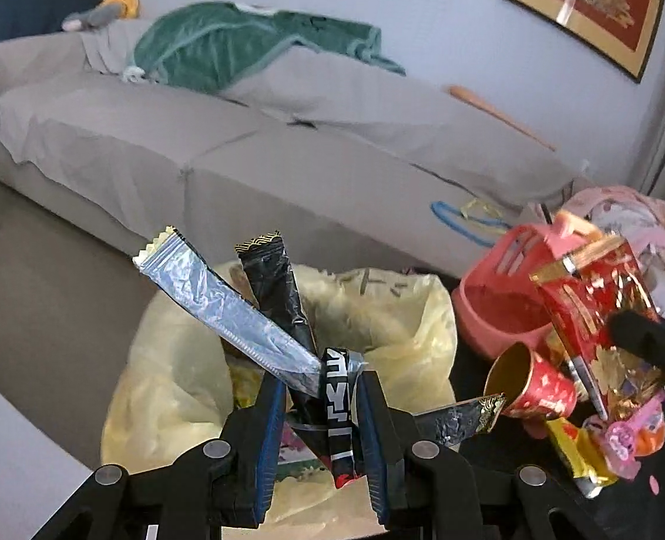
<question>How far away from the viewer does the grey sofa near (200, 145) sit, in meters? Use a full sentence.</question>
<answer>Seen from the camera, the grey sofa near (200, 145) lies at a depth of 0.823 meters.</answer>
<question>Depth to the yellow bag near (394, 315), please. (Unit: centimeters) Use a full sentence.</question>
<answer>Relative to the camera, the yellow bag near (394, 315) sits at a depth of 30.5 centimeters.</answer>
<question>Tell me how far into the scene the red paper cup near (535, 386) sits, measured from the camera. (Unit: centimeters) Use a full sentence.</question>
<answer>The distance from the camera to the red paper cup near (535, 386) is 27.2 centimeters.</answer>
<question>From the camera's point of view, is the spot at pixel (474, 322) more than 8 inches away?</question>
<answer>Yep</answer>
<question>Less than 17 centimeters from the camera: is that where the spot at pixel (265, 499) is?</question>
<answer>Yep</answer>
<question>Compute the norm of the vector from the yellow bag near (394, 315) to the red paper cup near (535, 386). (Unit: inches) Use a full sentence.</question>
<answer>The distance of the yellow bag near (394, 315) from the red paper cup near (535, 386) is about 5.7 inches.</answer>
